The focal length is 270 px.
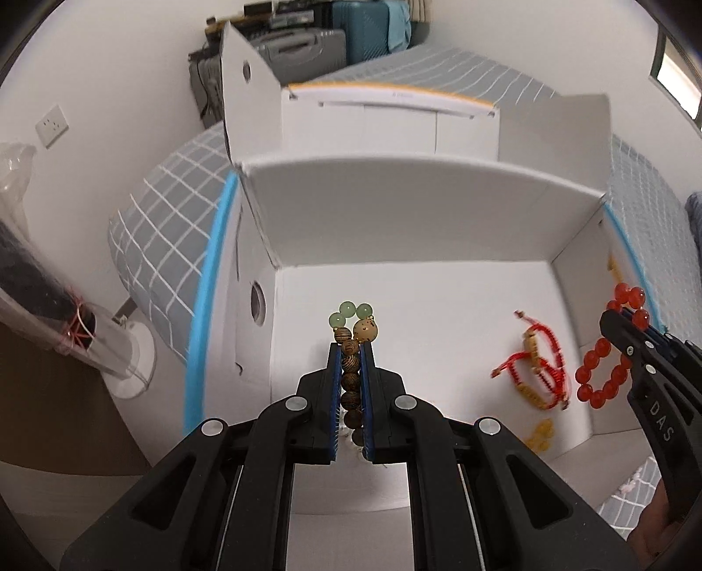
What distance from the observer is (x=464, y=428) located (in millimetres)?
69

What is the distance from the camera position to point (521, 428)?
0.598 ft

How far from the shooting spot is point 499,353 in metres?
0.217

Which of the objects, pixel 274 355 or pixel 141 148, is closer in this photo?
pixel 274 355

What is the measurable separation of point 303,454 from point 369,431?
0.78 inches

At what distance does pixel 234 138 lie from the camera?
0.145 meters

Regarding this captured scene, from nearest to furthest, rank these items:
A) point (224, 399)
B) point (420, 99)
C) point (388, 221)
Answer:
point (224, 399)
point (388, 221)
point (420, 99)

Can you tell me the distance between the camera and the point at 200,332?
0.103 metres

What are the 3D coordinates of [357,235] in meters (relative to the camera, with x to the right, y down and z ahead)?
(0.007, -0.044, 0.220)

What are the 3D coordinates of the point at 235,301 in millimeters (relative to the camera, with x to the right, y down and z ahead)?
(-65, 7, 144)

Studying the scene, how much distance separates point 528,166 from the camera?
0.954 ft

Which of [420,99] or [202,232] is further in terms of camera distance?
[420,99]

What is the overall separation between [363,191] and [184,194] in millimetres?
274

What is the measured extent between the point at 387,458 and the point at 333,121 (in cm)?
38.7

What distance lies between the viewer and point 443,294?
0.803 feet

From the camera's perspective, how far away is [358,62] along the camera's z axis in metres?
0.681

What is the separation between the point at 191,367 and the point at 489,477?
11.1 centimetres

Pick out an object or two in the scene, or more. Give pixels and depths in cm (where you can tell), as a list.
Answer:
- brown wooden bead bracelet (351, 365)
- open white box (395, 207): 19.4 cm
- red cord bracelet (533, 369)
